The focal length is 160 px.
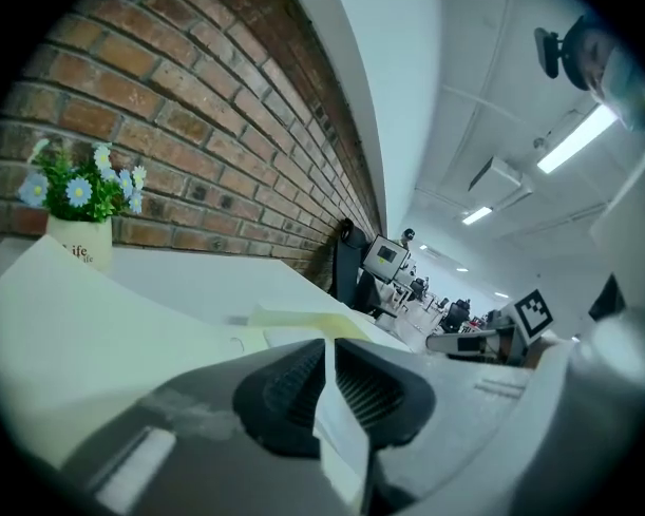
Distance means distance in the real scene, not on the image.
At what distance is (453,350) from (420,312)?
460.4 centimetres

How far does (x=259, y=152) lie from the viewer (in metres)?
0.37

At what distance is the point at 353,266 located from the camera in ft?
3.80

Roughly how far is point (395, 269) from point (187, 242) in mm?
1794

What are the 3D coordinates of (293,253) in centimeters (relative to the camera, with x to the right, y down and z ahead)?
(-13.9, -2.0, 76.8)

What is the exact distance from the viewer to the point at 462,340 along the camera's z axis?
0.531 ft

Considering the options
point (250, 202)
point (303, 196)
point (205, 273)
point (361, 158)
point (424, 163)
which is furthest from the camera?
point (424, 163)

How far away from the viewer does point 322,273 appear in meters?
1.24

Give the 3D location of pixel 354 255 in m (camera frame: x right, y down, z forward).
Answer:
(0.234, -0.015, 1.161)

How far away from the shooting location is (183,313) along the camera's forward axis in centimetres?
18.9

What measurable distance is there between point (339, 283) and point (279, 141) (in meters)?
0.76

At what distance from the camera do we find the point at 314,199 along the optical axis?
68.8cm

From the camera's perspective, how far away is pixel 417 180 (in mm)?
2901

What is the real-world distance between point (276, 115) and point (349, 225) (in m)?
0.76

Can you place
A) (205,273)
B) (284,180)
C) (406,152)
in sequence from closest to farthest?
(205,273), (284,180), (406,152)

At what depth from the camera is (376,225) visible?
6.662ft

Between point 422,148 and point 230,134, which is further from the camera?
point 422,148

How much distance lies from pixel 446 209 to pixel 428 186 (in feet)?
2.33

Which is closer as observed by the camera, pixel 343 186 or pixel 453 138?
pixel 343 186

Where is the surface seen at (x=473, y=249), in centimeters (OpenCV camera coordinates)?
(380.0, -21.5, 310.7)

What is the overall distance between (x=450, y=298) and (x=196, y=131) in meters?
5.48

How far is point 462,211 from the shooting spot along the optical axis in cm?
263.1

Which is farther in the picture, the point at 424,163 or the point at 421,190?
the point at 421,190
